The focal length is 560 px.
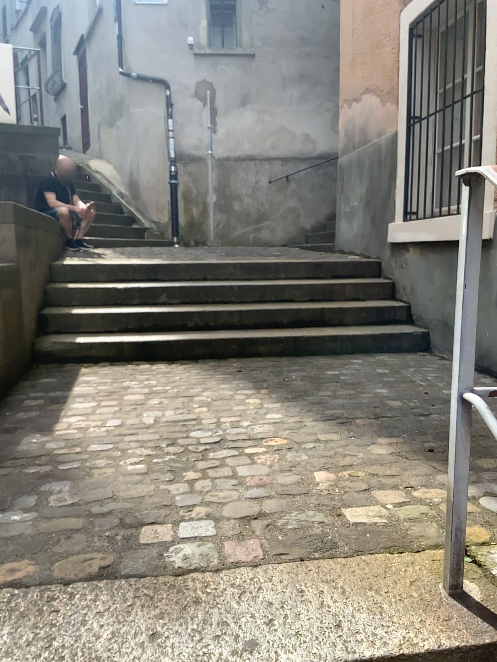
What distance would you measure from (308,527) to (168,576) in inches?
16.0

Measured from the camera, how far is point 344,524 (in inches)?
59.4

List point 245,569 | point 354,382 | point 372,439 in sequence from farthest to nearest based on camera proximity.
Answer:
point 354,382 > point 372,439 > point 245,569

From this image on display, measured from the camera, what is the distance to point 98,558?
1.35m

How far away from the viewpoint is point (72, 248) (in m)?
4.88

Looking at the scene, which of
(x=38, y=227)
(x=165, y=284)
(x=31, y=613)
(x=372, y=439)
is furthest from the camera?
(x=165, y=284)

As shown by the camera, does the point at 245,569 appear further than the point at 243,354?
No

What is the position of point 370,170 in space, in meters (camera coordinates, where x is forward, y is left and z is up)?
(4.79, -1.06, 1.32)

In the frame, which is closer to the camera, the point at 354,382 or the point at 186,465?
the point at 186,465

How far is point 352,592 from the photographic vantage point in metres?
1.21

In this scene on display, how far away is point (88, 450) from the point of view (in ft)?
6.81

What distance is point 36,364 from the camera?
11.3ft

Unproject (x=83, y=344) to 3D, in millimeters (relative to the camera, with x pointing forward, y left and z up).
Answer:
(3617, 1070, -131)

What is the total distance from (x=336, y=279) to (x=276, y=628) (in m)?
3.81

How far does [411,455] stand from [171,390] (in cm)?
137

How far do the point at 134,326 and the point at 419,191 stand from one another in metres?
2.36

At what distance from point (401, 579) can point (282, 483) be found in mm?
576

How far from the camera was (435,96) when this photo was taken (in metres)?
4.03

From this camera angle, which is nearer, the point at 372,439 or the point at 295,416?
the point at 372,439

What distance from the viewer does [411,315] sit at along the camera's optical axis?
424cm

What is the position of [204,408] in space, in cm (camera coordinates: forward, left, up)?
(262, 20, -40)

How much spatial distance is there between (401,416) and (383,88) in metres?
3.16

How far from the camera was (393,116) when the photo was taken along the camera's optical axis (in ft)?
14.9
